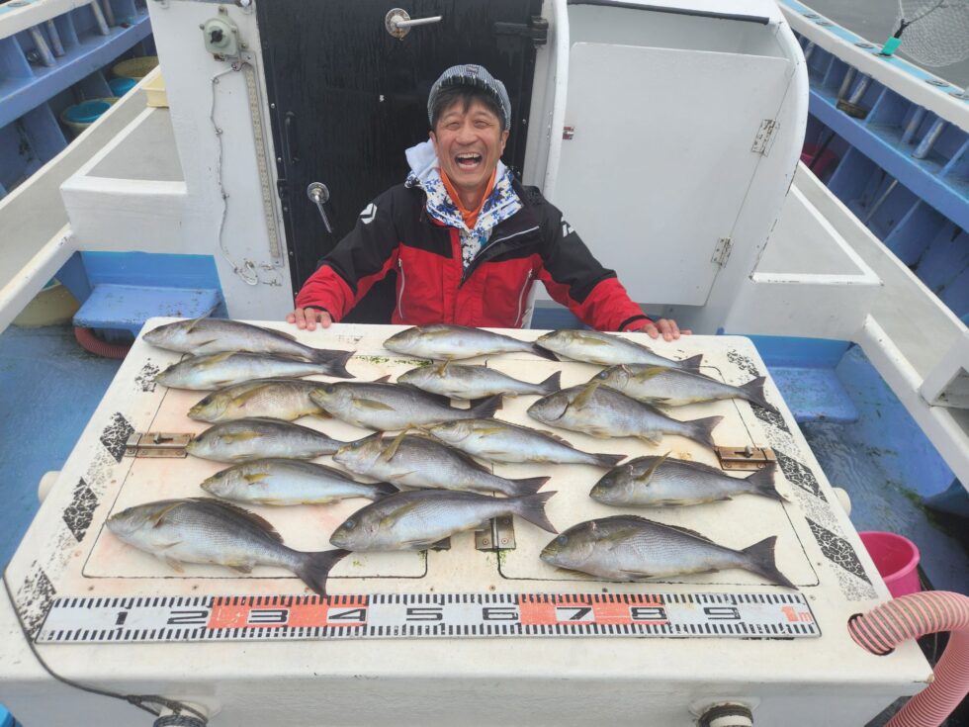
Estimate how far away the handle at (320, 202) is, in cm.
183.8
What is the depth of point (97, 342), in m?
2.14
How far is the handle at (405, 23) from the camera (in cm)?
153.6
